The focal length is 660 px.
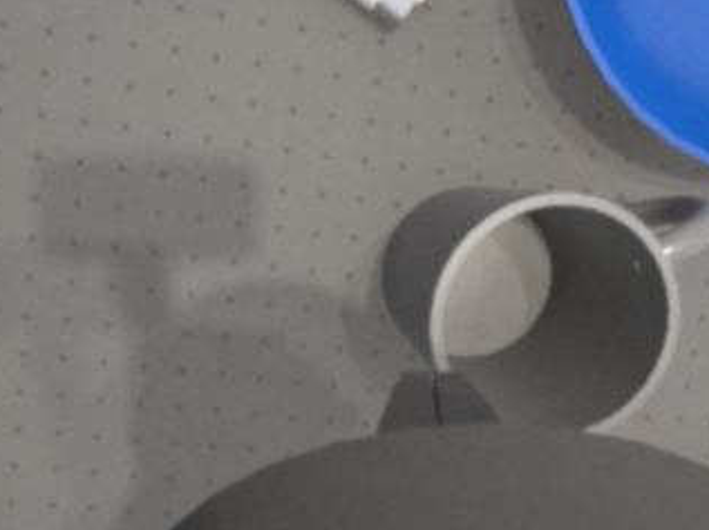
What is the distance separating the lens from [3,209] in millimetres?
242

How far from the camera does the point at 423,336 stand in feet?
0.62

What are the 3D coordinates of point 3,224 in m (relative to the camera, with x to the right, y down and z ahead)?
(-0.130, -0.015, 0.242)

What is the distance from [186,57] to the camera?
0.793 ft

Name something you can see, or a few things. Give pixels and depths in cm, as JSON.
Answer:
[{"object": "mug", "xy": [544, 296], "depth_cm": 26.6}]

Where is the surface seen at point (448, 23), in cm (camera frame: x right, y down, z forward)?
(3.6, -9.2, 25.1)

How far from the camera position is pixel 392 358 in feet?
0.88

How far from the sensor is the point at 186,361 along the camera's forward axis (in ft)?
0.84

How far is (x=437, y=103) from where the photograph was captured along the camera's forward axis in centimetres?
25.5

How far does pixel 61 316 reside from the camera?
0.25 metres

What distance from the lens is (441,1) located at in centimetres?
25.0

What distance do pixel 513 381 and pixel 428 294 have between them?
6.9 cm

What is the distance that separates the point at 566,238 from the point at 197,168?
139mm
